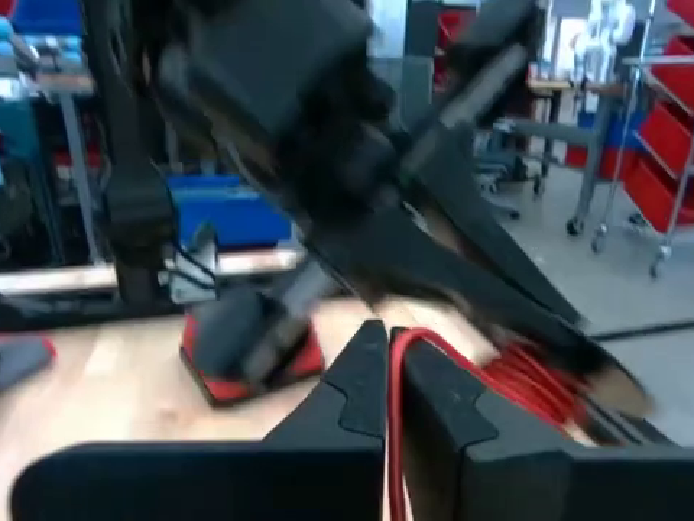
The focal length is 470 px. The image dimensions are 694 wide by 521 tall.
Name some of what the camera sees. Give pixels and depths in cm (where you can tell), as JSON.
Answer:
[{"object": "coil", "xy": [532, 384], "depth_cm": 15.8}, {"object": "red cord", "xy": [404, 345]}]

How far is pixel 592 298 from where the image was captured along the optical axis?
2.287m

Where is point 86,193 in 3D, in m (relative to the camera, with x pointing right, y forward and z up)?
(-1.244, 2.213, 0.320)

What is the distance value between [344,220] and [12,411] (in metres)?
0.382

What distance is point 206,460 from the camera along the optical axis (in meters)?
0.034

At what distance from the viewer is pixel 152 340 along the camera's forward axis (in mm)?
493

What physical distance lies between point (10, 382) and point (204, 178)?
5.983 feet

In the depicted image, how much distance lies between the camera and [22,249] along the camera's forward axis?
7.560 feet

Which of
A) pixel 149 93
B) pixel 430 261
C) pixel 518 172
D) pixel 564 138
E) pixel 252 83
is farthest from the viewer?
pixel 518 172

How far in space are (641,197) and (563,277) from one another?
2.389 feet

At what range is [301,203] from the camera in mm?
170

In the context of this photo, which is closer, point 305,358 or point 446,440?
point 446,440

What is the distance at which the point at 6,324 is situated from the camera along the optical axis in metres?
0.488

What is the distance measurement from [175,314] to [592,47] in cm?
319.4

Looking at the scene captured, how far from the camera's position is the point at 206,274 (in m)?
0.577

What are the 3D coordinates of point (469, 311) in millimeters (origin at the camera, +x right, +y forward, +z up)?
(42, 162, -18)

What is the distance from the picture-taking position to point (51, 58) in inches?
87.87

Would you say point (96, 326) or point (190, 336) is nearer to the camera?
point (190, 336)
